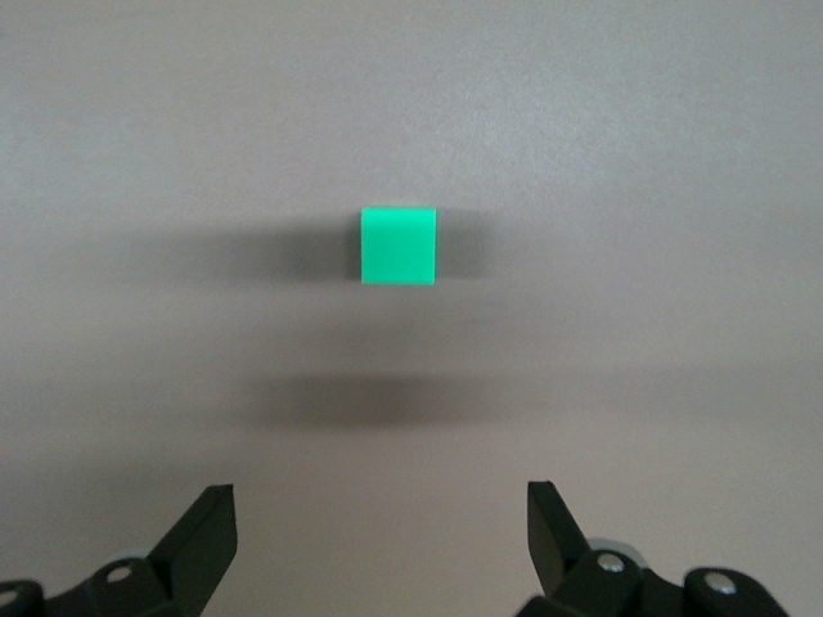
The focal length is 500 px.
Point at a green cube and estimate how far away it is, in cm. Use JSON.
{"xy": [399, 237], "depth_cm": 24.1}
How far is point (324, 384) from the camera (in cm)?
28.8
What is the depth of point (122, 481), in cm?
30.8
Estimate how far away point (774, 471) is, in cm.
29.1
